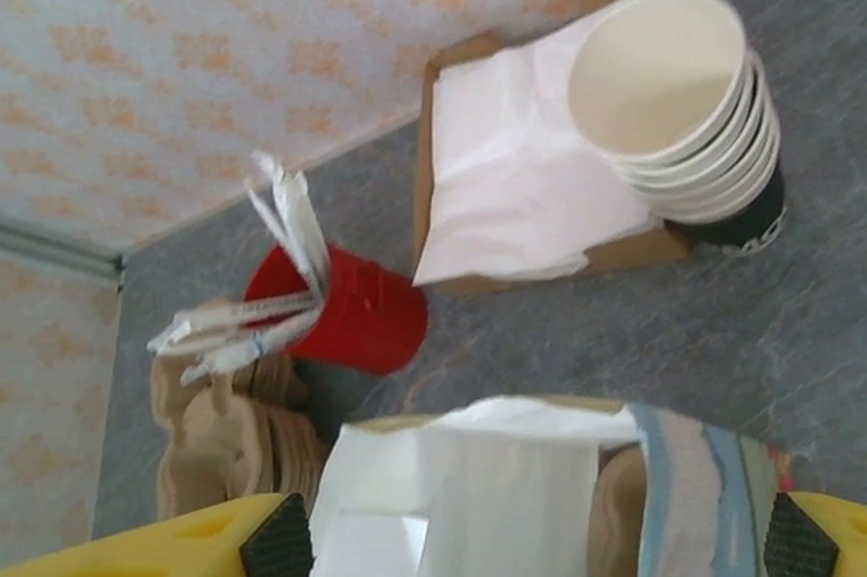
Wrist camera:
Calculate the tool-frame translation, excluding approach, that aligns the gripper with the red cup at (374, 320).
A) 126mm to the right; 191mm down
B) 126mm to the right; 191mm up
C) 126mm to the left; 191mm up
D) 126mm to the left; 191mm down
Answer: D) 126mm to the left; 191mm down
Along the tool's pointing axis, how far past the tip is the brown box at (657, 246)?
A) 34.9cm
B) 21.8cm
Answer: A) 34.9cm
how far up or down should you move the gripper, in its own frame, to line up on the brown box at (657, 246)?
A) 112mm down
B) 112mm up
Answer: A) 112mm down
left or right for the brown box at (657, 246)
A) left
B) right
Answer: B) right
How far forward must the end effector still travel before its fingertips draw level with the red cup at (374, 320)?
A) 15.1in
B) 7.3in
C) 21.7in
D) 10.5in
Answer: A) 15.1in
